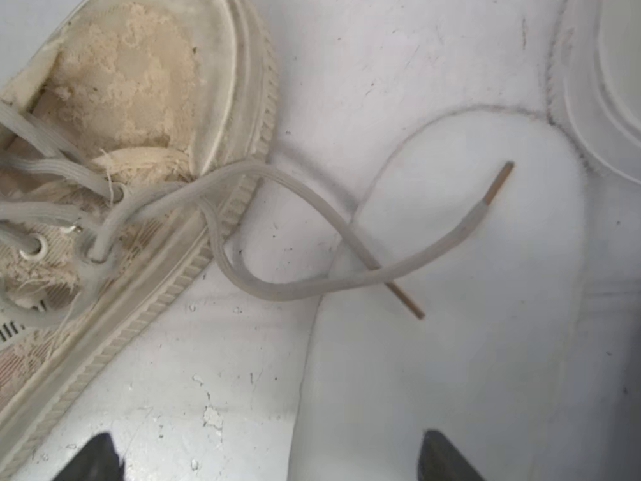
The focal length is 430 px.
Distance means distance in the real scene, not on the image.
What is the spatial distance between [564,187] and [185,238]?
0.146 metres

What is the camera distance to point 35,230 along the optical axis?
135 mm

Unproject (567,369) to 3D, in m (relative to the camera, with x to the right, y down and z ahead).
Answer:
(0.087, 0.043, 0.170)

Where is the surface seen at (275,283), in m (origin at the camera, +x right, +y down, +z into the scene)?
(-0.020, 0.017, 0.182)

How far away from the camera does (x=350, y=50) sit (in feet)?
0.648

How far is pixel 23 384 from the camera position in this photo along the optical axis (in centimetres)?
14.3

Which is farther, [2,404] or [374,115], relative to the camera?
[374,115]

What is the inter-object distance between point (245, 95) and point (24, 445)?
15.5 centimetres

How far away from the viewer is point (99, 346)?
0.160 m

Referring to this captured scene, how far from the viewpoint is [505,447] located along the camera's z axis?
16.7 cm

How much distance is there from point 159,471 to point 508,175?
178 millimetres

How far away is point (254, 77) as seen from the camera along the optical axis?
0.157 metres

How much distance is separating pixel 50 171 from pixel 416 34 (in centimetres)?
16.3

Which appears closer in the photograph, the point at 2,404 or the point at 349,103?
the point at 2,404

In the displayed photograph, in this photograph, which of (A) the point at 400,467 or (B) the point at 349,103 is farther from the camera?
(B) the point at 349,103

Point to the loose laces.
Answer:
(299, 242)

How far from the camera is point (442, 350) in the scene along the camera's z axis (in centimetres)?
17.2

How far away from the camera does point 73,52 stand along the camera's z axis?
0.155m
